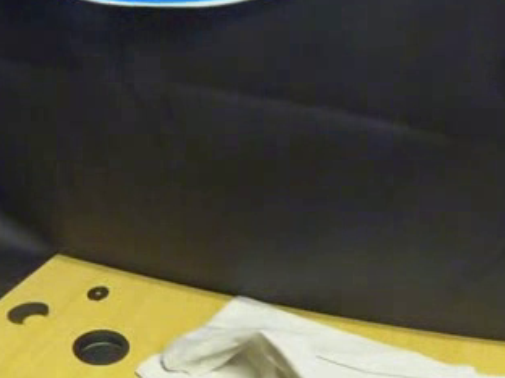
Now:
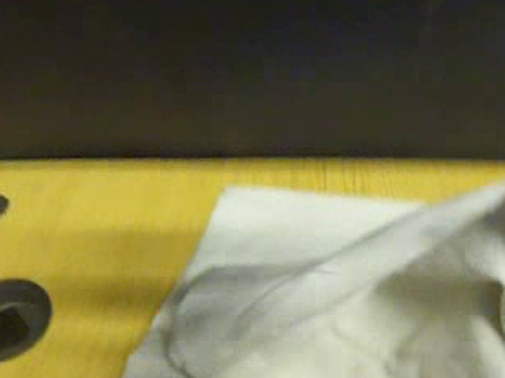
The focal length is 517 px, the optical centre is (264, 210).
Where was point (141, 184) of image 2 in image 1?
[185, 299]
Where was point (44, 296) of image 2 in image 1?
[126, 343]
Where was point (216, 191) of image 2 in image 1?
[222, 305]
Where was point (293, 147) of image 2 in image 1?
[265, 295]
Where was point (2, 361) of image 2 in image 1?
[99, 365]
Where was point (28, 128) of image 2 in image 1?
[135, 258]
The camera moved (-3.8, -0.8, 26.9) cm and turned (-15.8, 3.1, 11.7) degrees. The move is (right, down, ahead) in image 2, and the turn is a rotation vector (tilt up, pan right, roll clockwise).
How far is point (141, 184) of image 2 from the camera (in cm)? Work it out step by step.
In image 1: (185, 299)
Lens distortion: too large to triangulate
Depth: about 28.3 cm
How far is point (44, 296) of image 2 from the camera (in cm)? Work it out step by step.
In image 1: (126, 343)
Lens distortion: too large to triangulate
Depth: about 23.0 cm
